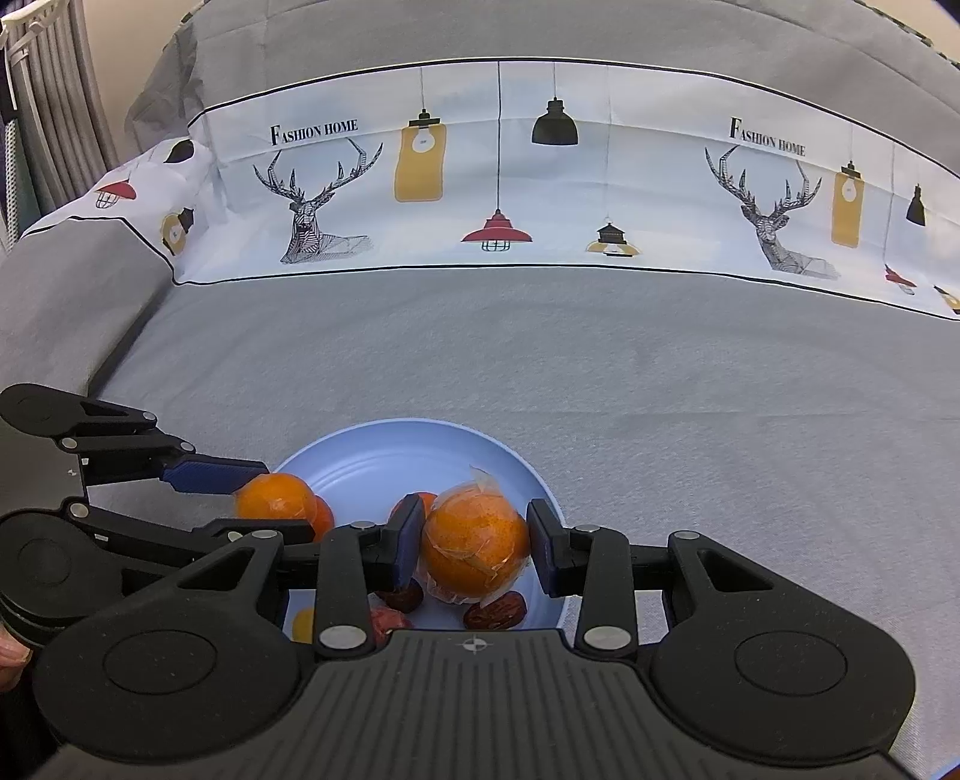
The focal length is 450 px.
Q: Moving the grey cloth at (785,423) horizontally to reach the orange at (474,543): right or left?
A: left
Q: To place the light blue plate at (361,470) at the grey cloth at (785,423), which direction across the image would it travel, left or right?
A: right
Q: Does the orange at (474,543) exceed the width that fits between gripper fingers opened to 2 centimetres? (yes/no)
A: yes
